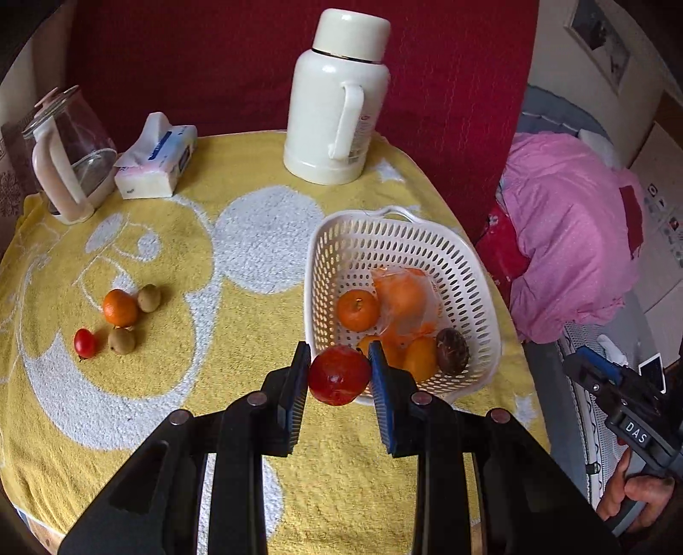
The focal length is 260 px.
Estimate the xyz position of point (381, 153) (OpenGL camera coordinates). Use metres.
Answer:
(0.075, 0.225, -0.419)

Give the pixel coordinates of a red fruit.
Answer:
(339, 380)

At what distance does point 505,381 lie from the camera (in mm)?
251

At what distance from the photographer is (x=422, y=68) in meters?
0.618

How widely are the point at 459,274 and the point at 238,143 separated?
377 mm

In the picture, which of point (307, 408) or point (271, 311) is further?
point (271, 311)

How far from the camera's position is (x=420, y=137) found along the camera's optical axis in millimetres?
788

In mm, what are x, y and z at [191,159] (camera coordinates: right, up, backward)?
(-231, 190, -332)

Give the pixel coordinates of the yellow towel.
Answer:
[255,324]

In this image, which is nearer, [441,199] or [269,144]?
[269,144]

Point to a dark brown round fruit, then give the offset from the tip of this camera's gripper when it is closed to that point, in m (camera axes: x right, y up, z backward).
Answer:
(452, 349), offset (0.092, -0.020, -0.064)

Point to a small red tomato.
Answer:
(84, 342)

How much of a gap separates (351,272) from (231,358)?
14.6 centimetres

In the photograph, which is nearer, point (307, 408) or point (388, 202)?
point (307, 408)

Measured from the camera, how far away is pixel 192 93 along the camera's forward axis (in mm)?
541

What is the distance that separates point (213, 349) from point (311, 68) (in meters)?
0.313

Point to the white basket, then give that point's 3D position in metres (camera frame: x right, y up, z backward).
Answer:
(478, 273), at (0.135, 0.008, -0.229)

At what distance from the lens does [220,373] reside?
0.665 feet

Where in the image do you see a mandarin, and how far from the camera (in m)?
(357,309), 0.225 m

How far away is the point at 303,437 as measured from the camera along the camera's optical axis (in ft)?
0.621

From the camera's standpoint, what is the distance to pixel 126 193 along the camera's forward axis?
0.264m

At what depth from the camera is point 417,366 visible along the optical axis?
210 millimetres

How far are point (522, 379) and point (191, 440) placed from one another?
0.350m
